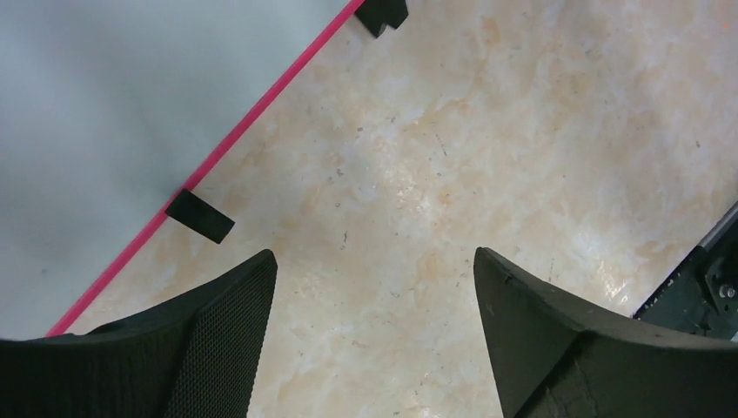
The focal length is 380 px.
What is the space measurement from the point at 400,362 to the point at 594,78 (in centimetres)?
25.4

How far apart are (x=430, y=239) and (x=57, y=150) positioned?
0.205m

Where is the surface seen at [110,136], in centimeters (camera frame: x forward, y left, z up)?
(17.8, 12.6, 3.5)

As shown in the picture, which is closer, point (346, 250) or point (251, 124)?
point (251, 124)

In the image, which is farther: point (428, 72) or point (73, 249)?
point (428, 72)

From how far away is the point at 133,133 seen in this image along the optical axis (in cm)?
18.1

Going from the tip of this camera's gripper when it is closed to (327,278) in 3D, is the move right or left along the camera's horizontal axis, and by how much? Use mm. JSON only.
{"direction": "left", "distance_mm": 29}

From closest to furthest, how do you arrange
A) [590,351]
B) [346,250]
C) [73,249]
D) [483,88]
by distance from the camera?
[590,351], [73,249], [346,250], [483,88]

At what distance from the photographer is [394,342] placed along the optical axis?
0.250m

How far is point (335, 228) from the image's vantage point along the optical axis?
22.6 centimetres

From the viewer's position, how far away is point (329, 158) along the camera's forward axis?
219 mm

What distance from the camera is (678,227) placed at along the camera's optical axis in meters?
0.341

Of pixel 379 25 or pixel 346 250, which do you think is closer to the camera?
pixel 379 25

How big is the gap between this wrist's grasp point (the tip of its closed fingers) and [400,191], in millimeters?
95

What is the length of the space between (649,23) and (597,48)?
2.39 inches

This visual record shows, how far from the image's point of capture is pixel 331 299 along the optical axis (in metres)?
0.230

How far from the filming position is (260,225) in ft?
0.689

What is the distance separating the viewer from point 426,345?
25.9cm

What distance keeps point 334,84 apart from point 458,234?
0.127 meters

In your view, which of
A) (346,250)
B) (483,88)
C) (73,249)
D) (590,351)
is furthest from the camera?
(483,88)

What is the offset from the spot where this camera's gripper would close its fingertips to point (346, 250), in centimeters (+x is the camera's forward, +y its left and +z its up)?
(8.1, 1.7, -0.6)

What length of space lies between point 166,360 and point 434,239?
197mm

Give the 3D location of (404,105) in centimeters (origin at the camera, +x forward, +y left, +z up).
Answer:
(23.2, -1.8, 6.4)

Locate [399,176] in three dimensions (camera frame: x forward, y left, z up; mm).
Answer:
(236, -15, 21)

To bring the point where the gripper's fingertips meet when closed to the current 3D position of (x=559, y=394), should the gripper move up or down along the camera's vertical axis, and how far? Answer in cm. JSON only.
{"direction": "down", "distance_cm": 2.0}

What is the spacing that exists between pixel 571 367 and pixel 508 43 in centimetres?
23.4

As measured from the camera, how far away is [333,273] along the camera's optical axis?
229mm
